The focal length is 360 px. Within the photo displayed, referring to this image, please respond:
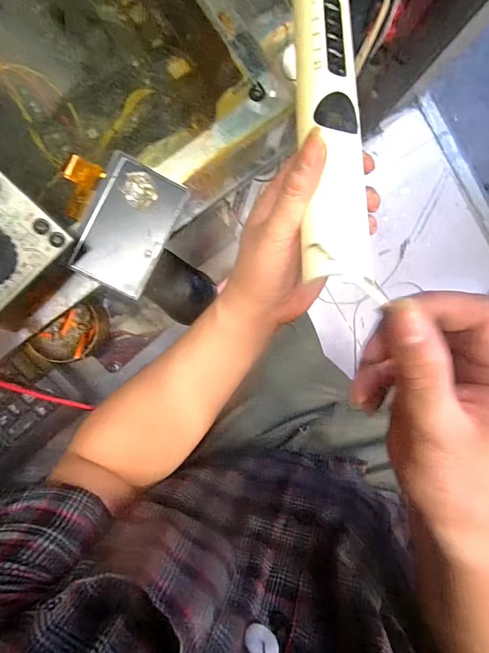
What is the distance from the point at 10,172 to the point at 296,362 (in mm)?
439

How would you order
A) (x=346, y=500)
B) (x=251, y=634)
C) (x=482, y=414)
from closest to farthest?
(x=482, y=414) < (x=251, y=634) < (x=346, y=500)

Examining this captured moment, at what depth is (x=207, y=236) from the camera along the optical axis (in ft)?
1.402

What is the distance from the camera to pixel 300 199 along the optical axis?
23.3cm

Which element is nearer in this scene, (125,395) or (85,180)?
(85,180)

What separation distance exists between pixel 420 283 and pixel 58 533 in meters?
1.238

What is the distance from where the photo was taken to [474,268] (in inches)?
49.78

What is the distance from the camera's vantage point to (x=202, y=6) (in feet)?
1.017

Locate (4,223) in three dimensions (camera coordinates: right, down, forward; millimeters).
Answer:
(-164, -70, 248)

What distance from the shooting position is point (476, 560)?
20.9 cm

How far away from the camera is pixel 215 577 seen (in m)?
0.259

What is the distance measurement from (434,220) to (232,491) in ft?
3.890

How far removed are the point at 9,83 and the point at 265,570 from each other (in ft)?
1.646

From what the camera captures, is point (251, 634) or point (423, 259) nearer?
point (251, 634)

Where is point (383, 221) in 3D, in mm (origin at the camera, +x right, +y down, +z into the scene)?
(455, -342, 1191)

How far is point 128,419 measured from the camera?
1.097 feet

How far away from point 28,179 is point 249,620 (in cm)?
43.7

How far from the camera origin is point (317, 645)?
0.252m

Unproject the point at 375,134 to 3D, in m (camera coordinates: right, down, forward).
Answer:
(0.430, -0.627, 1.189)

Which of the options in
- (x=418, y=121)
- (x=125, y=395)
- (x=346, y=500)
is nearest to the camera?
(x=125, y=395)

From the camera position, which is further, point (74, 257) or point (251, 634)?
point (74, 257)

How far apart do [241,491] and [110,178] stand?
1.058 ft

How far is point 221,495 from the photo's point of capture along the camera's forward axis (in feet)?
1.210
